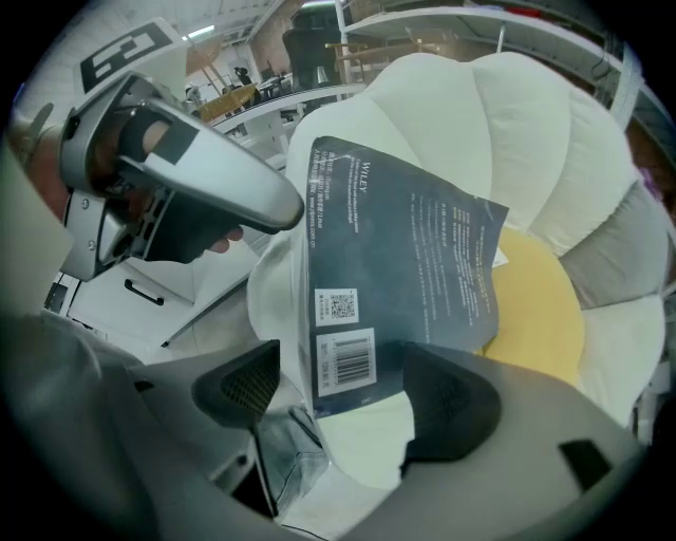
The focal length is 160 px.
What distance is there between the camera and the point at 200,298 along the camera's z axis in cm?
40.9

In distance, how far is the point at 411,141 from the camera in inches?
6.85

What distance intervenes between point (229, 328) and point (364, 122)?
608 mm

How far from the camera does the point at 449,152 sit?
181 mm

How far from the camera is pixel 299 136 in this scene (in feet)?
0.552

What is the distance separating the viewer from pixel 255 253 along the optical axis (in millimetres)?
433

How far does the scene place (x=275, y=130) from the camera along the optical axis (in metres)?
0.269

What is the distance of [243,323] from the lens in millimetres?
439

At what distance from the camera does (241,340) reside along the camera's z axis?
42.5 cm

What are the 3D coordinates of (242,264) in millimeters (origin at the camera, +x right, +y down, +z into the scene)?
(-292, -7, 444)

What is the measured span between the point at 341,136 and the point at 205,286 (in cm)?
55.7

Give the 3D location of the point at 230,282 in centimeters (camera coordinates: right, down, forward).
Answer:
(-32.1, 4.7, 42.3)

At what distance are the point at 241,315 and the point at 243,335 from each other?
63 millimetres

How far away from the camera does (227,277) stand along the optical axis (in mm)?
432

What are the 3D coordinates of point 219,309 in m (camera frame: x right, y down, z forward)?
(-0.396, 0.141, 0.449)
